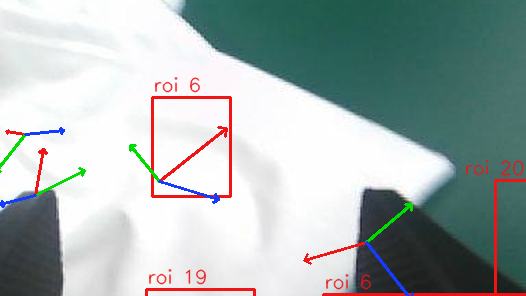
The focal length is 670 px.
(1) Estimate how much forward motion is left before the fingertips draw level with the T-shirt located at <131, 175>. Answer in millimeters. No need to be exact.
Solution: Around 177mm to go.
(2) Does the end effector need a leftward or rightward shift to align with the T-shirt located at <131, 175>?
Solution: Left, as far as I can tell.
